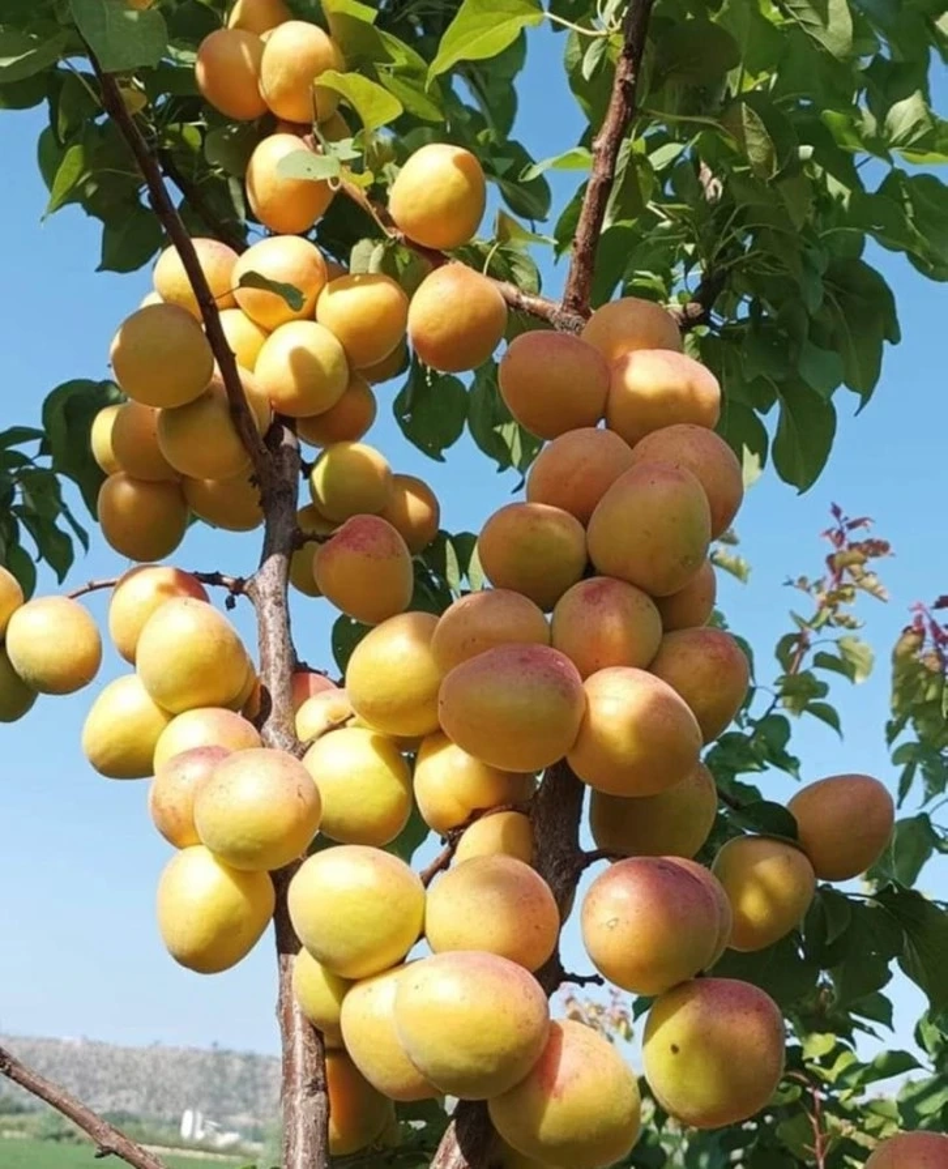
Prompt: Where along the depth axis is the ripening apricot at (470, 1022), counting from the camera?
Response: Around 61.9 cm.

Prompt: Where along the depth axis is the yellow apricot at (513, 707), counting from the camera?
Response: Around 66.7 cm.

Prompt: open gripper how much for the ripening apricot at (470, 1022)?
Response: About 4.7 cm across.

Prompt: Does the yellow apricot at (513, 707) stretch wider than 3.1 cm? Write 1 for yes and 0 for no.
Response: 1

